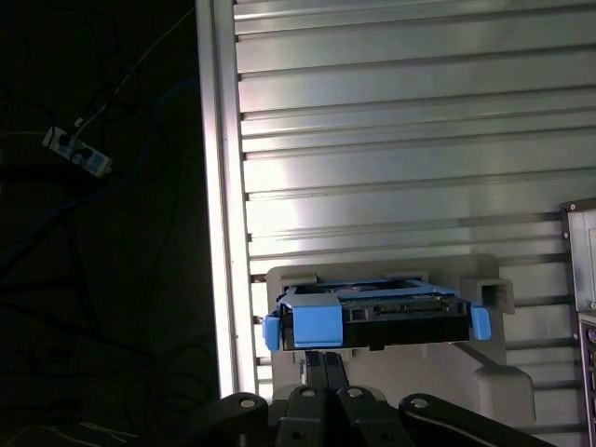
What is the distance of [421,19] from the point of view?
359 mm

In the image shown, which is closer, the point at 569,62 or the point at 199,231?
the point at 569,62

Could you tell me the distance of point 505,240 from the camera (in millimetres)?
349

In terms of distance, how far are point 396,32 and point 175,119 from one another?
1.00m

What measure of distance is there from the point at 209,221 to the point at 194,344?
3.076 ft

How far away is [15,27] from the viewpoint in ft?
4.02

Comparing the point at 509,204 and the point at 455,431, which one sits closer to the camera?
the point at 455,431

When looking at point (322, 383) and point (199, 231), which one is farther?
point (199, 231)

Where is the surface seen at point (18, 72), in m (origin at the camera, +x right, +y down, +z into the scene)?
(-0.935, -0.522, 1.217)

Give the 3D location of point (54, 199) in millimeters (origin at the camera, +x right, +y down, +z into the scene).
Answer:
(-796, -94, 1192)

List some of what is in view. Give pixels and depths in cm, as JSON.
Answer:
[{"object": "grey holder", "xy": [503, 382], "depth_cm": 20.3}, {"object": "table", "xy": [372, 140], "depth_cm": 35.6}]

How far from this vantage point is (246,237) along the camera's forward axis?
35.8 centimetres

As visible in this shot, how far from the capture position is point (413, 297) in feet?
0.69

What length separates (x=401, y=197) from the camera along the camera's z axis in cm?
35.3

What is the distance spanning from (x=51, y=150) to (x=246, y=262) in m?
1.18

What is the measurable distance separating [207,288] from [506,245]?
98.5cm

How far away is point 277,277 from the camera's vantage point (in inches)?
13.70

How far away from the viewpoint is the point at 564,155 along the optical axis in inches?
13.76
